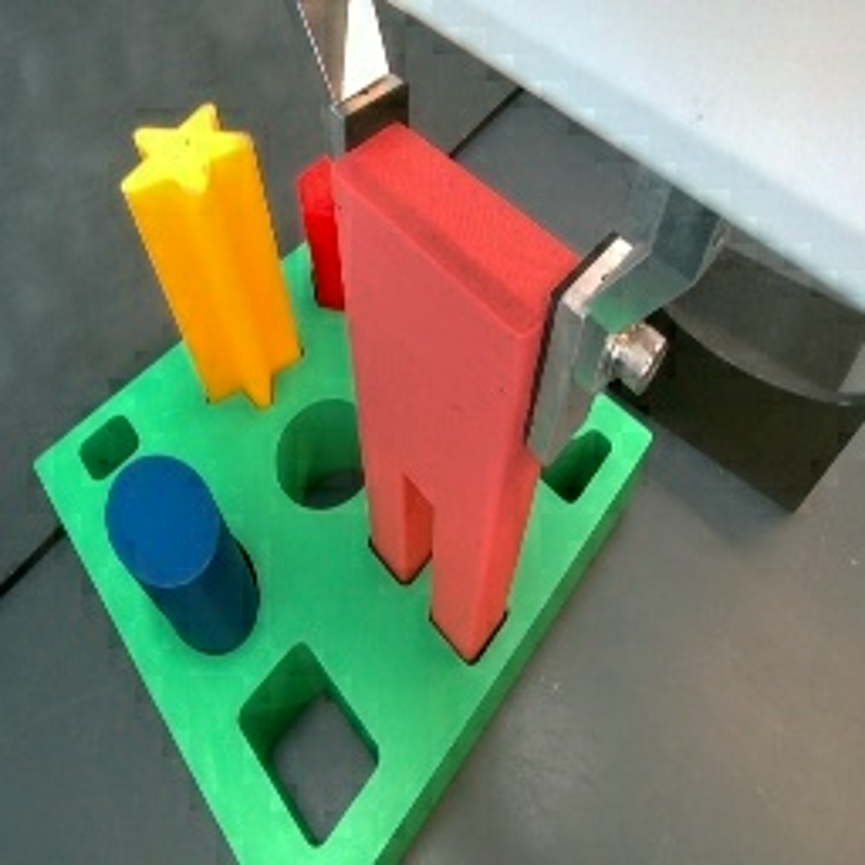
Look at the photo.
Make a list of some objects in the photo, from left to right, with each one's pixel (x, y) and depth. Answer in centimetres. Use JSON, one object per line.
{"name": "blue cylinder", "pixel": [163, 522], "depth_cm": 19.8}
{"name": "yellow star-shaped block", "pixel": [184, 157], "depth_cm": 21.9}
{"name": "green board with holes", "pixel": [332, 623], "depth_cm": 23.0}

